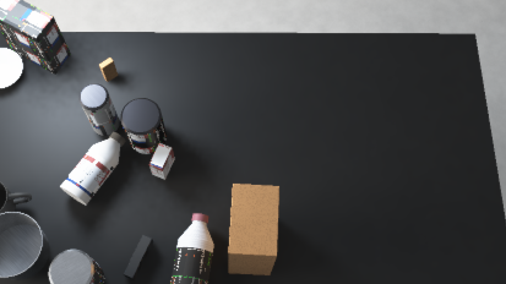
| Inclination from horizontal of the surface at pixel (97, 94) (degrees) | 1° |
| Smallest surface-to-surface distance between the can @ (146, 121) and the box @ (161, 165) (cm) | 1.0 cm |
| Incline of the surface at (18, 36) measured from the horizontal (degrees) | 89° |
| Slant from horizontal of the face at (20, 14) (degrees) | 0° |
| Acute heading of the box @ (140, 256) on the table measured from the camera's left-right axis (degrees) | 67° |
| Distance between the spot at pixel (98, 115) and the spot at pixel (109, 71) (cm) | 14.4 cm |
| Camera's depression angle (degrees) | 69° |
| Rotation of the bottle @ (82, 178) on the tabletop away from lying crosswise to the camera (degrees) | 57° |
